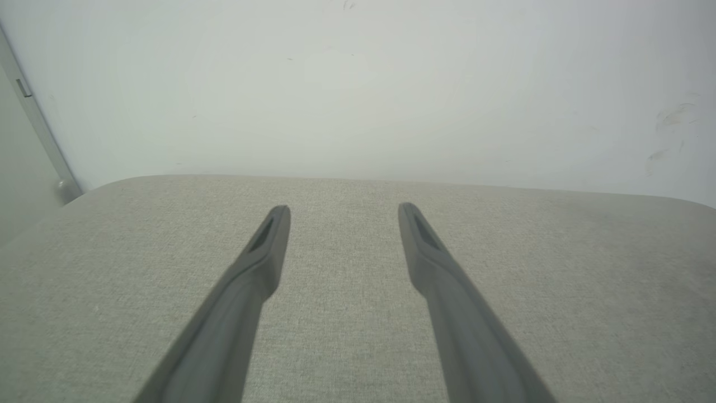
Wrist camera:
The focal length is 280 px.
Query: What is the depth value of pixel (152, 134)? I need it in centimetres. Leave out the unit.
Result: 59.6
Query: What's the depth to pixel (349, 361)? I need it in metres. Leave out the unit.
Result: 0.193
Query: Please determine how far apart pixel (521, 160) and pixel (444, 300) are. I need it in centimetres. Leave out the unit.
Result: 66.6
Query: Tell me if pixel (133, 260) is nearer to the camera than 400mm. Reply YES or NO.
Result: YES
